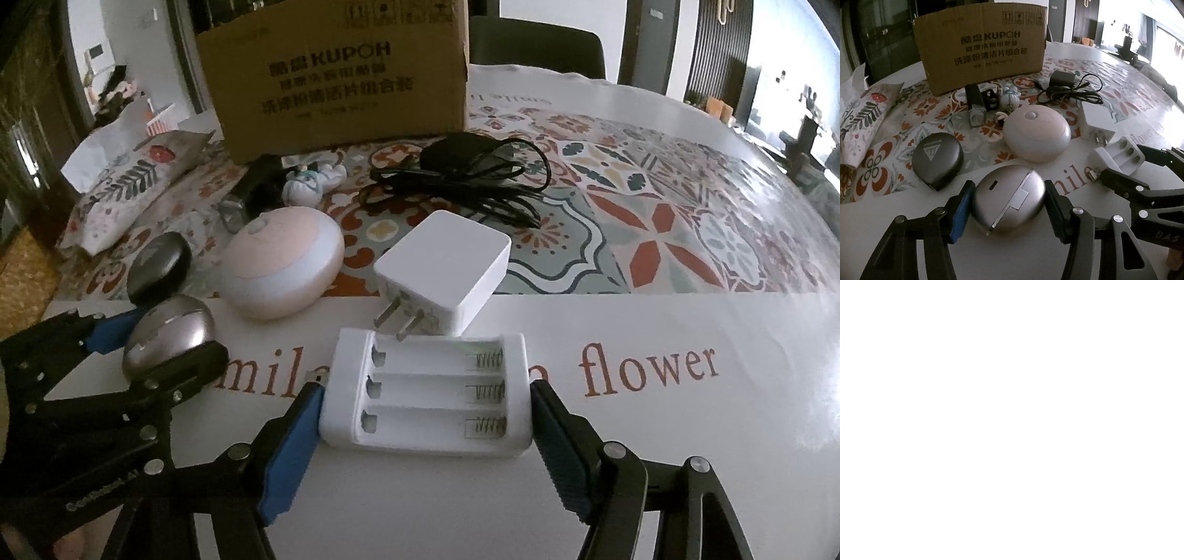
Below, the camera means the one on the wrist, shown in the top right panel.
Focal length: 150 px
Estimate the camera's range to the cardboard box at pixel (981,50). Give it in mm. Around 196 mm
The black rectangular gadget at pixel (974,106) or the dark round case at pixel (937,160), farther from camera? The black rectangular gadget
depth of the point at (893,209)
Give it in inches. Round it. Around 4 in
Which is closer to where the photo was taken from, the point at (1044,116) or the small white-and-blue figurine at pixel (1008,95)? The point at (1044,116)
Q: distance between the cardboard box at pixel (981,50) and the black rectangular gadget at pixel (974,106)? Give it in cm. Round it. Around 11 cm
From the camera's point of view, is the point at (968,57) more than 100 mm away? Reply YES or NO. YES
